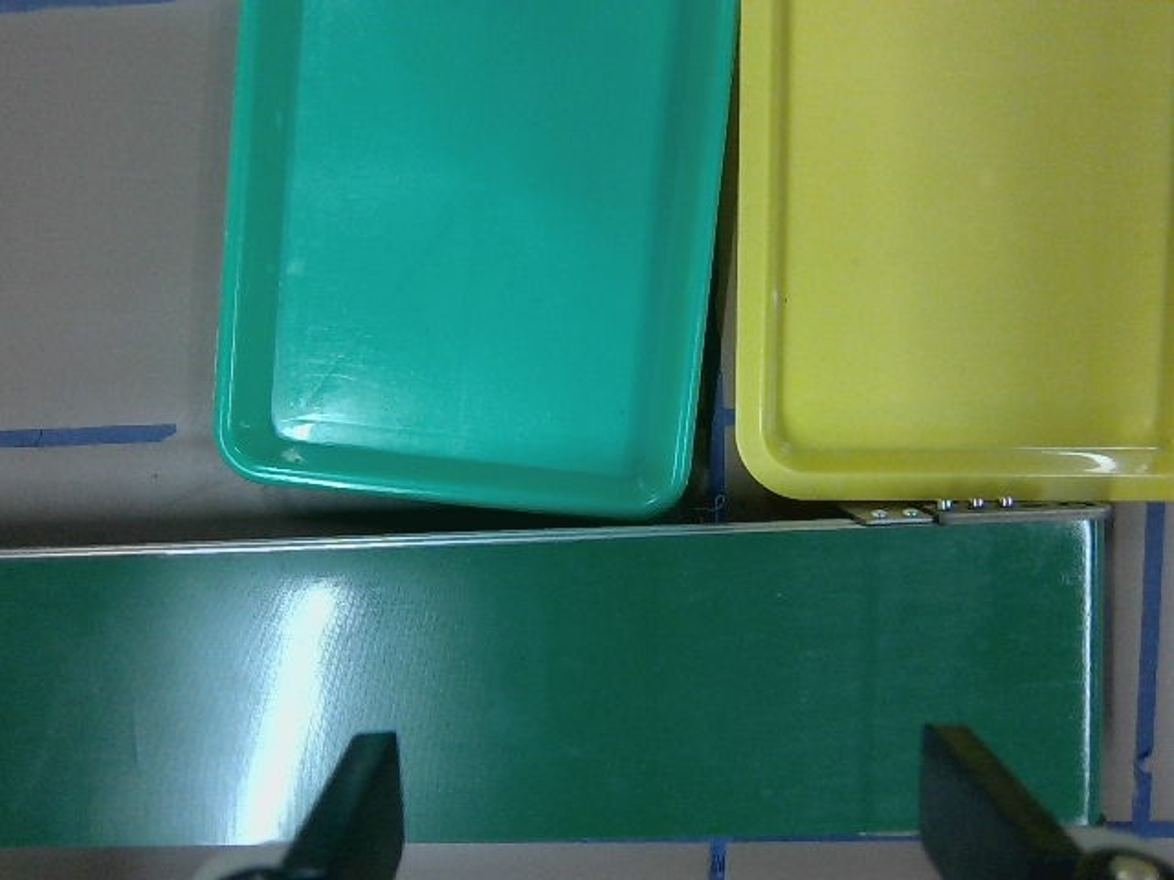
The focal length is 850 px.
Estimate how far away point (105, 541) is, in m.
0.487
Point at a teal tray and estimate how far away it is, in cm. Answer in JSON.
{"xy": [474, 182], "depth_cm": 45.7}
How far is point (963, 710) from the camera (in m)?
0.401
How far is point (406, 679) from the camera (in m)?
0.412
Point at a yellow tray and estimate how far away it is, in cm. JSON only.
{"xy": [956, 266], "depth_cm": 45.1}
